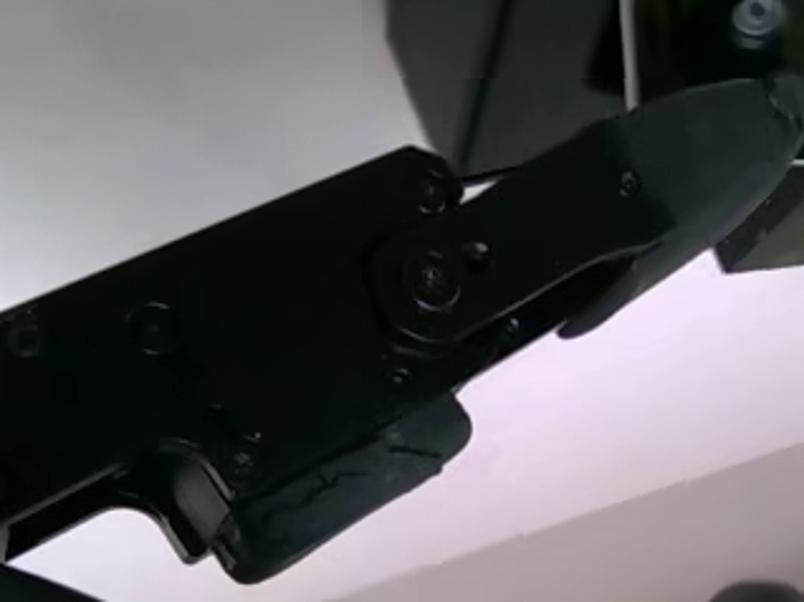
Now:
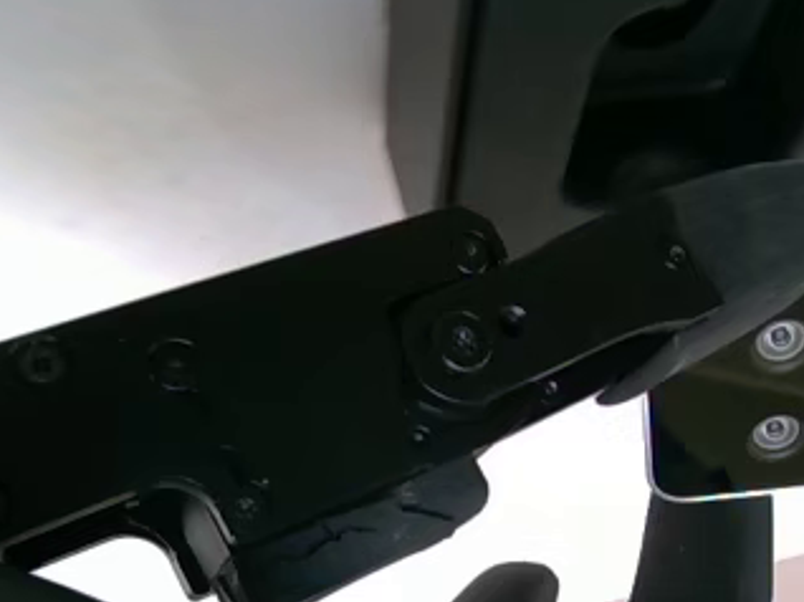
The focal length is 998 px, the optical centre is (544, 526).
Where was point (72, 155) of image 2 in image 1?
[73, 62]
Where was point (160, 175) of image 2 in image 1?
[161, 82]
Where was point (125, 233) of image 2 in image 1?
[121, 148]
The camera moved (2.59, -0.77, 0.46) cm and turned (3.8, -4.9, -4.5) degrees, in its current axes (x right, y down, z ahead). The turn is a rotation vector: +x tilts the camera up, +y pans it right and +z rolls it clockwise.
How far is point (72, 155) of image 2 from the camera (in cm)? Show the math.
Same point in image 1: (73, 62)
Lens distortion: small
With the camera's turn undone = (73, 62) rotated by (-3.8, 4.9, 4.5) degrees = (217, 124)
Parallax in x = 217 - 72 = 145 px
Pixels from centre = 217 - 544 = -327 px
Depth = (focal length · move right - pixels from centre · move ahead) / parallax = (998 · 2.59 - (-327) · 0.46) / 145 = (2584.82 - (-150.42)) / 145 = 2735.24 / 145 = 18.9 cm
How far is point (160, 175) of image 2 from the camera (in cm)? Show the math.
Same point in image 1: (161, 82)
Lens distortion: small
With the camera's turn undone = (161, 82) rotated by (-3.8, 4.9, 4.5) degrees = (296, 146)
Parallax in x = 296 - 160 = 136 px
Pixels from centre = 296 - 544 = -248 px
Depth = (focal length · move right - pixels from centre · move ahead) / parallax = (998 · 2.59 - (-248) · 0.46) / 136 = (2584.82 - (-114.08)) / 136 = 2698.9 / 136 = 19.8 cm
